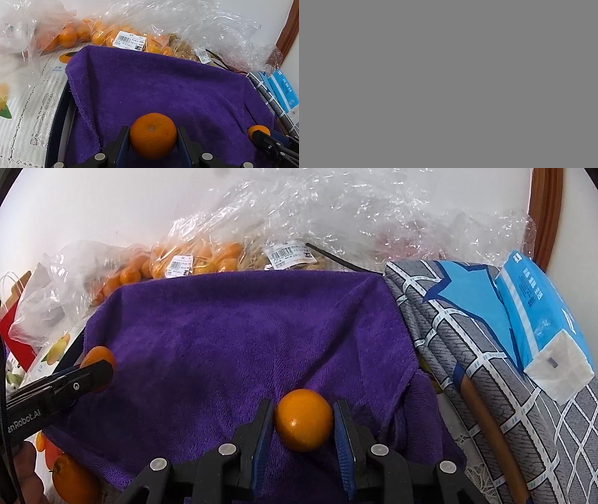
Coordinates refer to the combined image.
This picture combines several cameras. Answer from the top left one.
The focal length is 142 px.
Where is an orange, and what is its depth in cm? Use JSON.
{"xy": [153, 135], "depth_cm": 10.3}
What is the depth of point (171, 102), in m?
0.19
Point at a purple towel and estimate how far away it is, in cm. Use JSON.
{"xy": [155, 84], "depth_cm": 21.1}
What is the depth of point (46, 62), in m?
0.18
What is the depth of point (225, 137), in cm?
17.0
